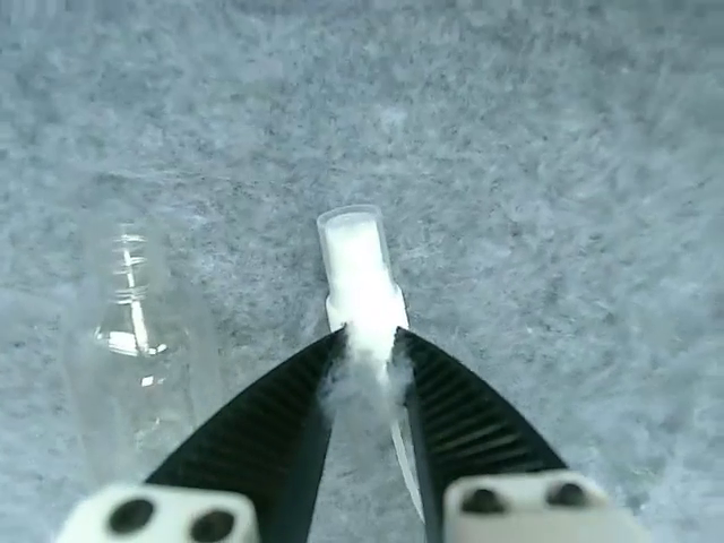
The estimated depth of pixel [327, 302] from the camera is 15.8 centimeters.
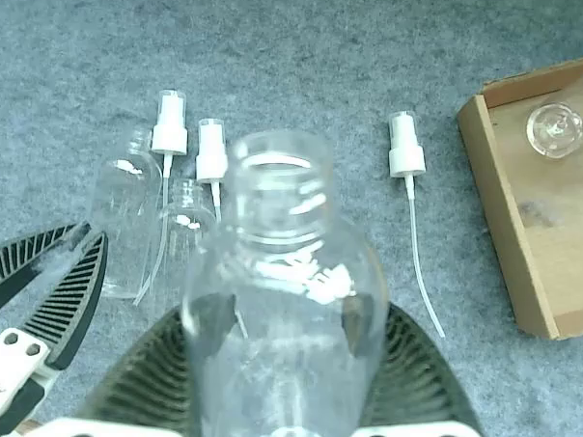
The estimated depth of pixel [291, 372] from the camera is 9.4 centimeters.
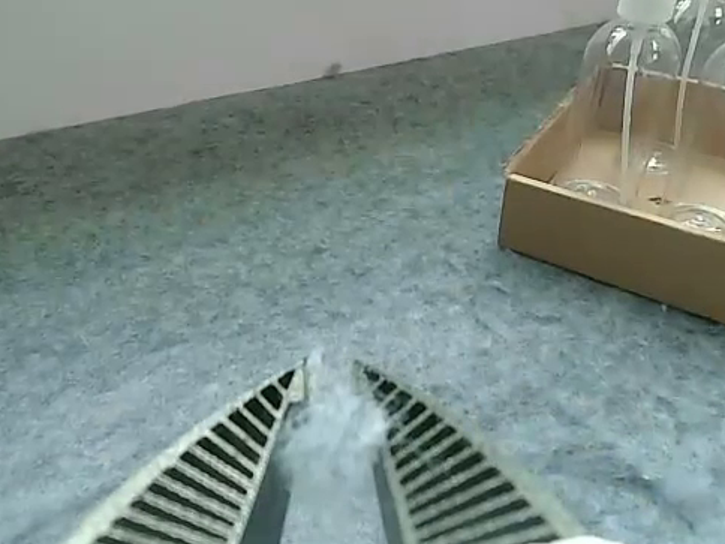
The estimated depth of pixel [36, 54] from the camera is 39.9 centimeters.
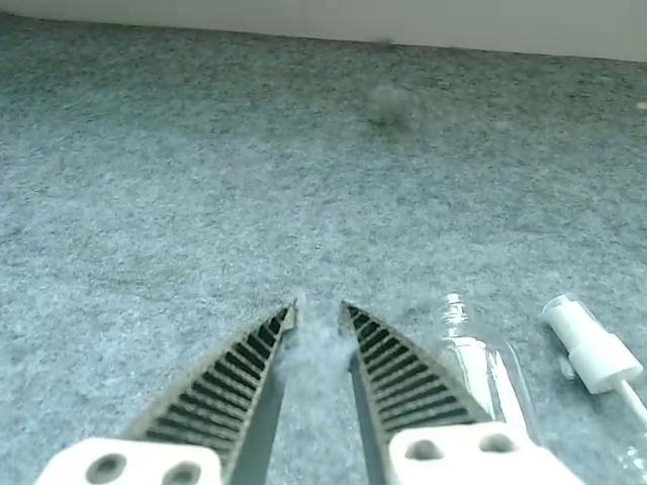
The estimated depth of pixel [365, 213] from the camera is 27.2 centimeters.
